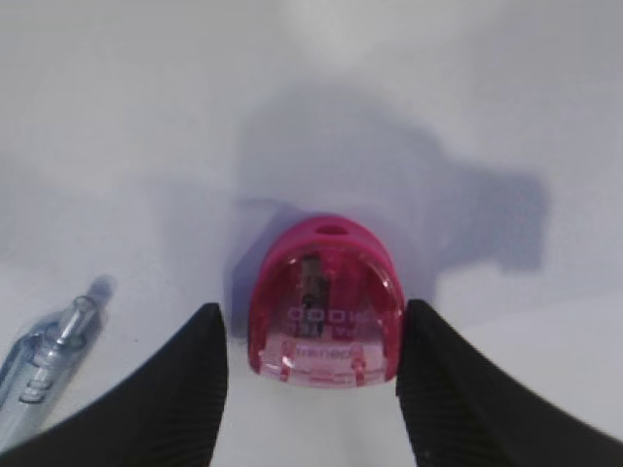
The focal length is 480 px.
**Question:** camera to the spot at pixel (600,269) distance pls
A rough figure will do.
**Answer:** About 5 inches.

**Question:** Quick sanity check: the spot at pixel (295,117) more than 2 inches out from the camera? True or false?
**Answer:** True.

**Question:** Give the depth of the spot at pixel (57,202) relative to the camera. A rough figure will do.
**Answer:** About 5 inches.

